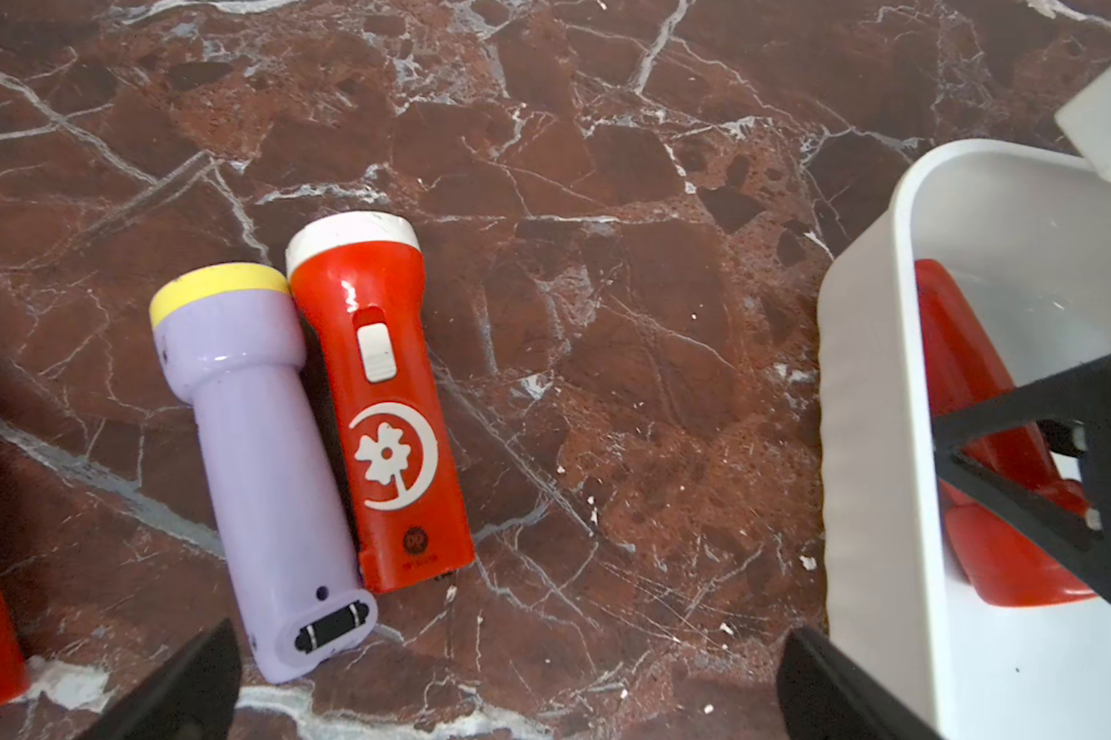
Tip to tip, the lavender flashlight seen at (229, 339) measures about 4.6 in.
The camera is separated from the lavender flashlight seen at (229, 339) by 7.0 in.
